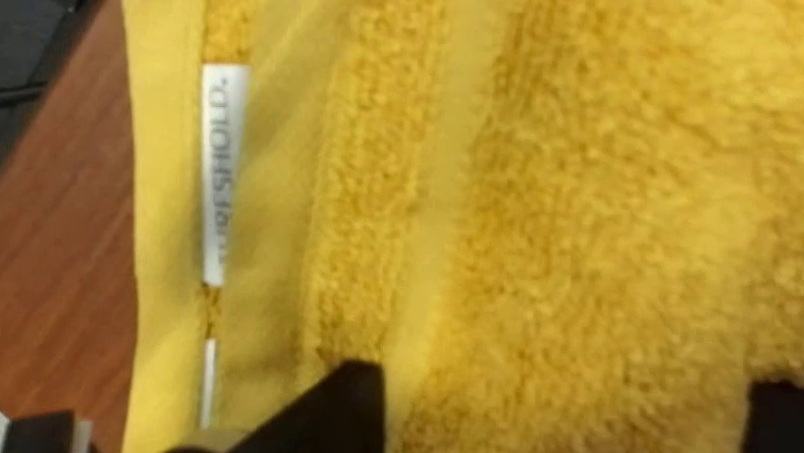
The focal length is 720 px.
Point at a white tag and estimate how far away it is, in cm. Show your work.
Pixel: (223, 78)
Opposite edges: (224, 65), (224, 257)
Size in the image = 257 - 65 = 192 px
True size: about 3.9 cm
Distance = focal length * true size / size in the image = 720 * 3.9 / 192 = 14.6 cm
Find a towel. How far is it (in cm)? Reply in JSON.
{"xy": [676, 238], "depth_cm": 12.9}
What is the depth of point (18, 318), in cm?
17.1
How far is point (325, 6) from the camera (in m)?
0.137
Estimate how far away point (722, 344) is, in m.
0.133
